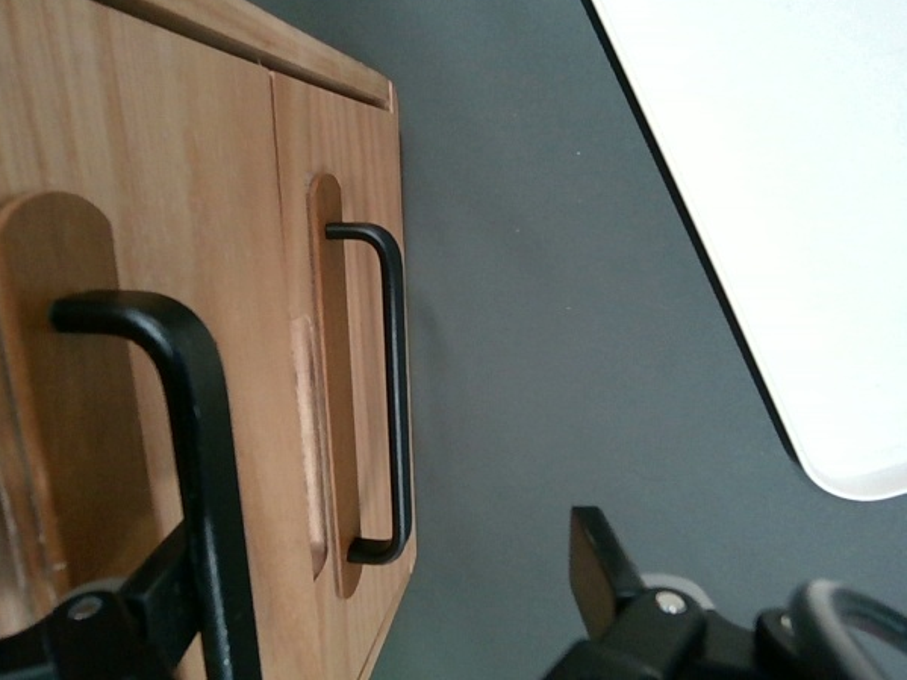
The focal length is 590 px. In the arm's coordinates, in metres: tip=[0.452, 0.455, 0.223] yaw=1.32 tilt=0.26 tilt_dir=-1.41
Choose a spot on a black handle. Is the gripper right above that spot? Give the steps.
Black handle: at (367, 550)
Going straight down, the gripper lands at: (502, 314)
Offset right in the picture ≈ -0.051 m
Offset up in the picture ≈ -0.094 m
Picture right, in the arm's axes = (cos(yaw), sin(yaw)) = (cos(1.32), sin(1.32)) = (0.248, 0.969)
Picture up, in the arm's axes = (-sin(yaw), cos(yaw)) = (-0.969, 0.248)
Move = offset right × picture right + offset up × picture up = -0.051 × (0.248, 0.969) + (-0.094) × (-0.969, 0.248) = (0.078, -0.073) m
New position = tip + move = (0.452, 0.455) + (0.078, -0.073) = (0.530, 0.382) m
Length of the move = √(0.078² + (-0.073)²) = 0.107 m
Lined up (within 0.02 m)? 0.107 ≥ 0.02, so no
